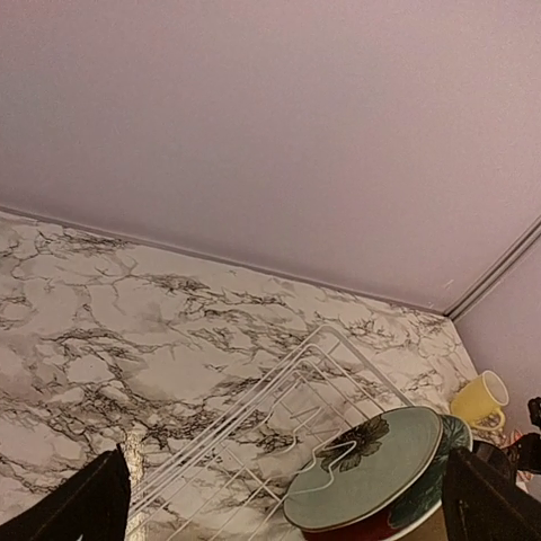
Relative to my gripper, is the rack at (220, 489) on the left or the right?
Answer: Left.
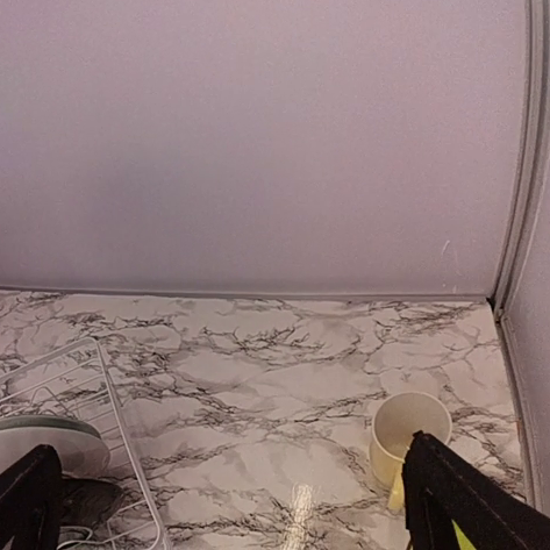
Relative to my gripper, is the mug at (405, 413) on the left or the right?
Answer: Right.
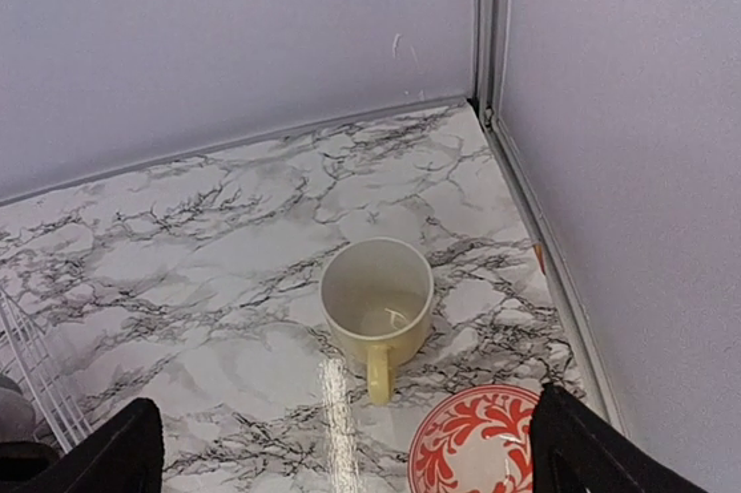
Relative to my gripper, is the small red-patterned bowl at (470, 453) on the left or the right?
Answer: Right.
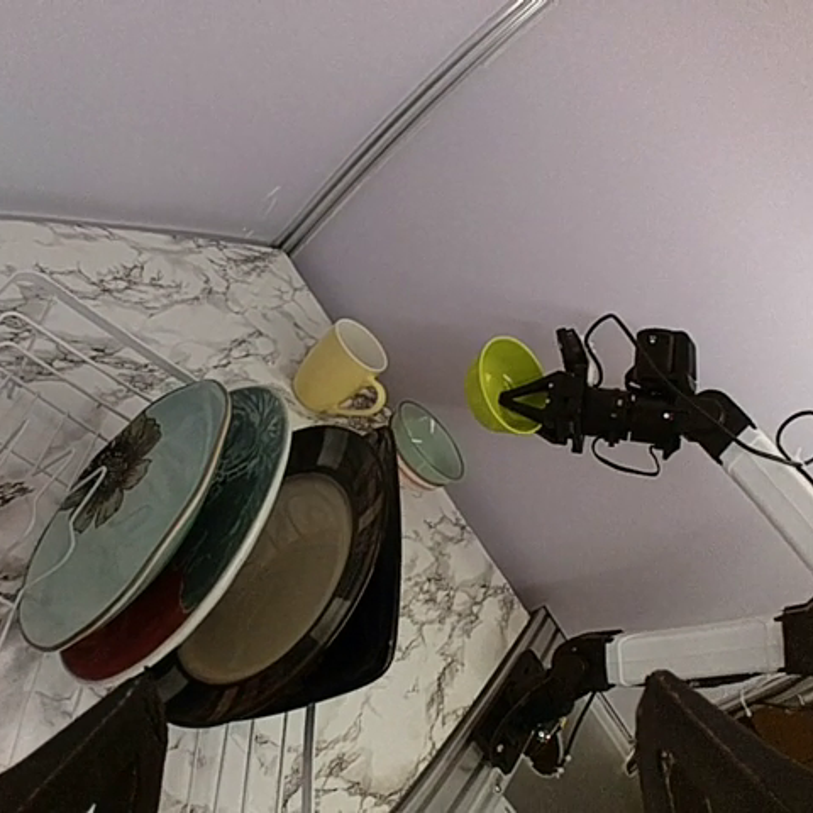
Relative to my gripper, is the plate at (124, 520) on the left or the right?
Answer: Left.
